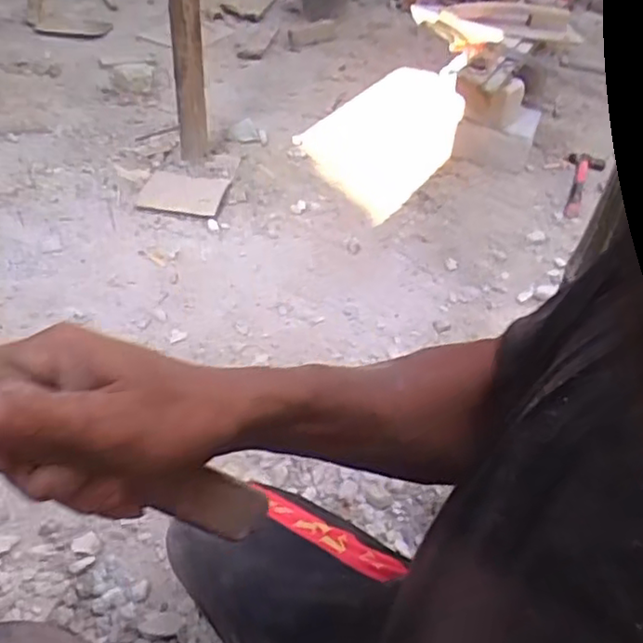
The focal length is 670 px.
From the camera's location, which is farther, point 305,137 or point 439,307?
point 305,137

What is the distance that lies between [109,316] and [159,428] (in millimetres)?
943

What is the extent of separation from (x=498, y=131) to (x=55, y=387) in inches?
60.91

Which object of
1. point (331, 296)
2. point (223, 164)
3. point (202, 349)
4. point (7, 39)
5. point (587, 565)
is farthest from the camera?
point (7, 39)

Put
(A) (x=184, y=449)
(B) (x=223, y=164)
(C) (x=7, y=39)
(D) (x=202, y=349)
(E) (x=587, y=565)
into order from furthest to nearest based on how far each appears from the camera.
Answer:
(C) (x=7, y=39) → (B) (x=223, y=164) → (D) (x=202, y=349) → (A) (x=184, y=449) → (E) (x=587, y=565)

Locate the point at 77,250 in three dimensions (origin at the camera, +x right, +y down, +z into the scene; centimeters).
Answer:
(-48.3, -14.1, 133.5)

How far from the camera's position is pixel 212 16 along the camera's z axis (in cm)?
218.6

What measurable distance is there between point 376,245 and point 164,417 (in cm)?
114.9

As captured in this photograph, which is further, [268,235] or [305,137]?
[305,137]

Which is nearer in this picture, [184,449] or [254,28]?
[184,449]

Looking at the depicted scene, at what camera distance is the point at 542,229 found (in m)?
1.500

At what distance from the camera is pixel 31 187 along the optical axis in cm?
146.4

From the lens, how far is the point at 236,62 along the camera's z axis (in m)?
1.964

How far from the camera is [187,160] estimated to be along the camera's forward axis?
155.0 cm

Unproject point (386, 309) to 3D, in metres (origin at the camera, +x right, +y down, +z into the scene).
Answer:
(0.122, -0.022, 1.275)

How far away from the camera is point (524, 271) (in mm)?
1390

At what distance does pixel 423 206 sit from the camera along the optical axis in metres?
1.538

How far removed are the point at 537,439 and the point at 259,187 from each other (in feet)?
3.840

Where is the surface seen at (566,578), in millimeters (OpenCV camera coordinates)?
(75, 78, 206)

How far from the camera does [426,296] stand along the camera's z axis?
1315 mm

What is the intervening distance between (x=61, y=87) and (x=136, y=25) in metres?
0.584

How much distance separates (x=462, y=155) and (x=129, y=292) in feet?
3.003

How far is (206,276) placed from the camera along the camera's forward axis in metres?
1.294
